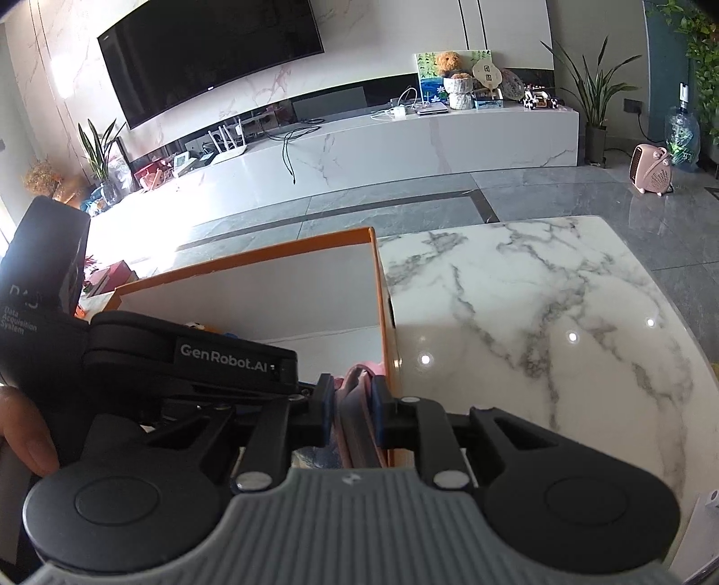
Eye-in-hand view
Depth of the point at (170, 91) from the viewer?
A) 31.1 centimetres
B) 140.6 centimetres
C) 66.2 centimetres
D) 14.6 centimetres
B
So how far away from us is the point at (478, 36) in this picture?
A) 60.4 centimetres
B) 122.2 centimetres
B
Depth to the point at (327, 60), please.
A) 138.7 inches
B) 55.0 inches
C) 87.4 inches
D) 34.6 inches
B
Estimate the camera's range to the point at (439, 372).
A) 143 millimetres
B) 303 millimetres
B
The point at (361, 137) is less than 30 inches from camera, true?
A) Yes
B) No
B
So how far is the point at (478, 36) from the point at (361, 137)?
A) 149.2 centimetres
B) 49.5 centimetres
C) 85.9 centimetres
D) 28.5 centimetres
C
